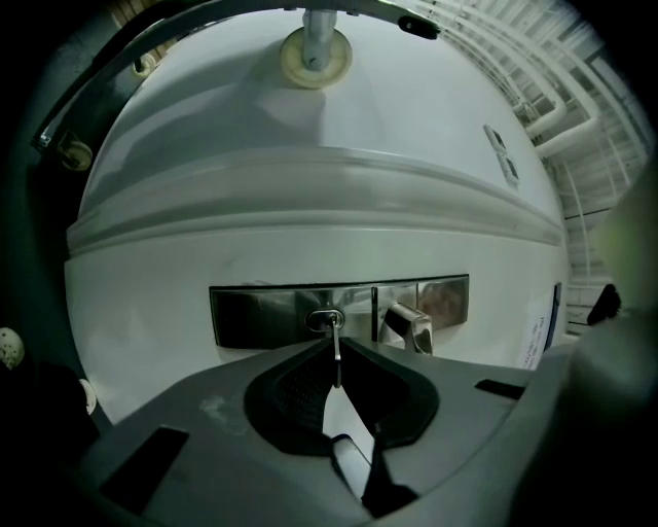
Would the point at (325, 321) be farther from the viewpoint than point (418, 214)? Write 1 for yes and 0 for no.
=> 0
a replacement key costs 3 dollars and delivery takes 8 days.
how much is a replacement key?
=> a replacement key costs 3 dollars.
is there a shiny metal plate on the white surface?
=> yes, there is
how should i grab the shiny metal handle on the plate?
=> grip it firmly and pull gently
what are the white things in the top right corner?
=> they look like white pipes or rails.
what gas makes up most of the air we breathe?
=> nitrogen
